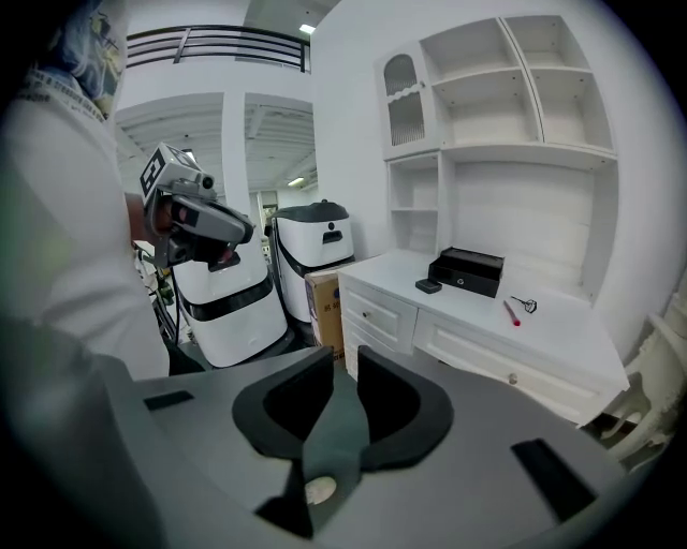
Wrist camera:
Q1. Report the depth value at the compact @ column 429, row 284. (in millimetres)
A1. ~484 mm

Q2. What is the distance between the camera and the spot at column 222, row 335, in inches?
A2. ~28.7 in

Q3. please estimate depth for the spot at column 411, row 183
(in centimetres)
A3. ~87.1 cm

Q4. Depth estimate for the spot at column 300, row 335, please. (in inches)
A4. ~48.1 in

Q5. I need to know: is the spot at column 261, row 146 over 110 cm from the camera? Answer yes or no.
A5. yes

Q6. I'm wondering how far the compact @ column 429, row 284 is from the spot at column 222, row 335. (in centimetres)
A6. ~102.2 cm

